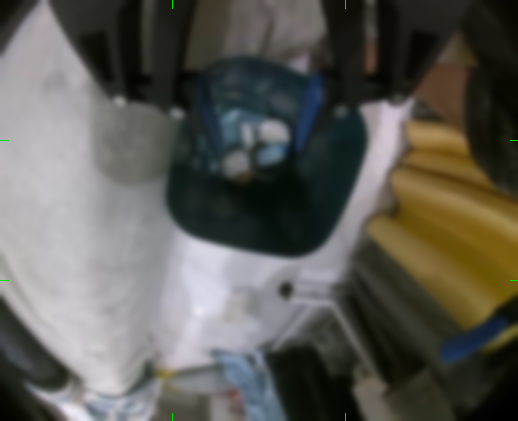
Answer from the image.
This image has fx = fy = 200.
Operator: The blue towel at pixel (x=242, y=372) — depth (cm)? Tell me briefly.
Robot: 74.5 cm, roughly.
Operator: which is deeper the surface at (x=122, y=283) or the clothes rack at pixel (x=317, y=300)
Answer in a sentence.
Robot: I think the clothes rack at pixel (x=317, y=300).
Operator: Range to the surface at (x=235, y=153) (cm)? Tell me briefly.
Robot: 44.2 cm from the camera.
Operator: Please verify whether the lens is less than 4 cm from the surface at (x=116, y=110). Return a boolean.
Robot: false
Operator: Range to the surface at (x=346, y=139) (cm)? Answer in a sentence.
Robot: I'd say 25.9 cm.
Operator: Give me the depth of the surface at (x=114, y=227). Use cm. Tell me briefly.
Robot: Estimated at 11.9 cm.
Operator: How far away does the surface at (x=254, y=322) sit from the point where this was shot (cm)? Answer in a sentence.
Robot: The depth is 69.0 cm.
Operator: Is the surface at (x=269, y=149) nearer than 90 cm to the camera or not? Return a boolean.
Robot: true
